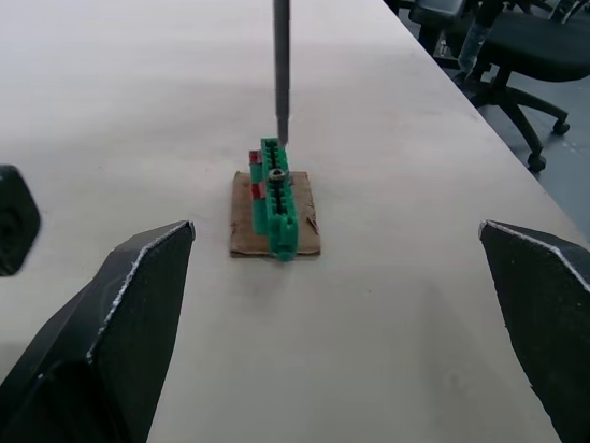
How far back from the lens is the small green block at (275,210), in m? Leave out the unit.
0.129
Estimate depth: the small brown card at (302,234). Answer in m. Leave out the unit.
0.138
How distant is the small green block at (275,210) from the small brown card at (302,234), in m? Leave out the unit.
0.014
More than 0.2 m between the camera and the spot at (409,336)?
No
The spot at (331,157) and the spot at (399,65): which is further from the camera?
spot at (399,65)
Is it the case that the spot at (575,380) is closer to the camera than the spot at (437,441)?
Yes
